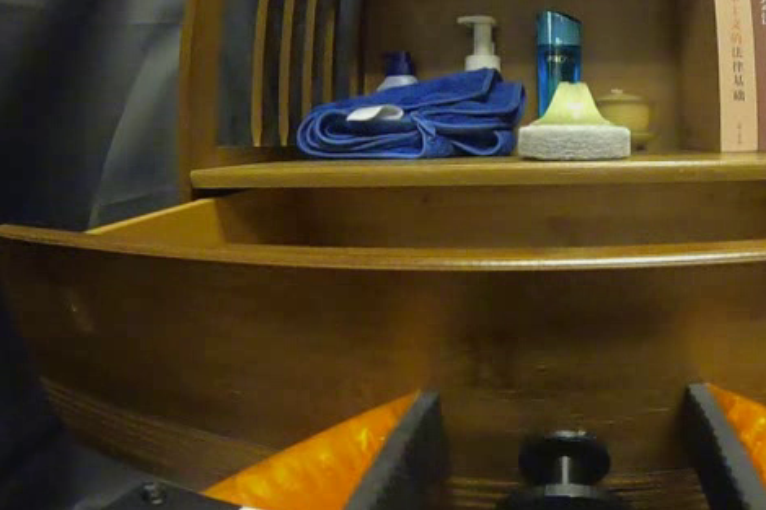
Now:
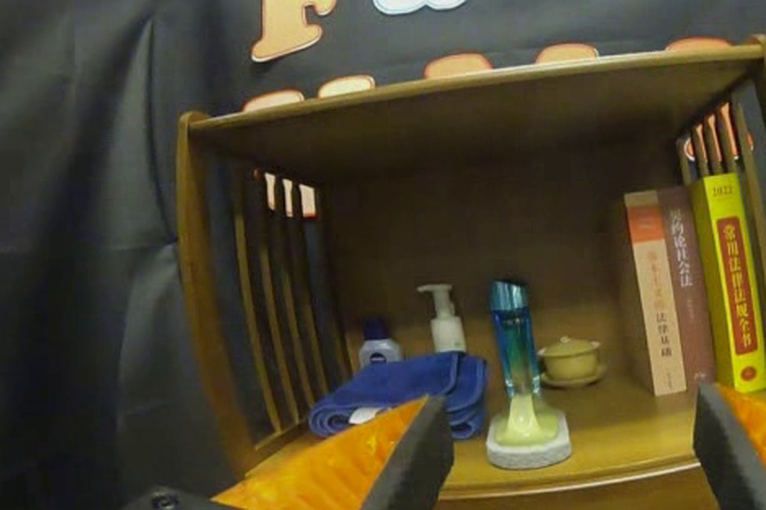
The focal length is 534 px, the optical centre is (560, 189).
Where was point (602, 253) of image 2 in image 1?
[668, 11]
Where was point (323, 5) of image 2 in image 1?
out of view
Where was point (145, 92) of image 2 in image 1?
out of view
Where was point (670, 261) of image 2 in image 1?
out of view
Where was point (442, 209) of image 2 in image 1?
out of view
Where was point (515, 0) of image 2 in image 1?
out of view
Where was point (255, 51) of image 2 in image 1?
out of view
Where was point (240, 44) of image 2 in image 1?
out of view
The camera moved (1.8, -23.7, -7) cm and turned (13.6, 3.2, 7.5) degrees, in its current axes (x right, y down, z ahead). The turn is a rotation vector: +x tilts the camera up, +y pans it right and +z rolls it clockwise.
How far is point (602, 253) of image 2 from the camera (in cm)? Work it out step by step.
Same point in image 1: (668, 11)
Lens distortion: too large to triangulate
Depth ≈ 85.4 cm
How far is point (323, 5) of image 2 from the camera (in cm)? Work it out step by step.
Same point in image 1: out of view, so can't triangulate
Depth ≈ 128.2 cm
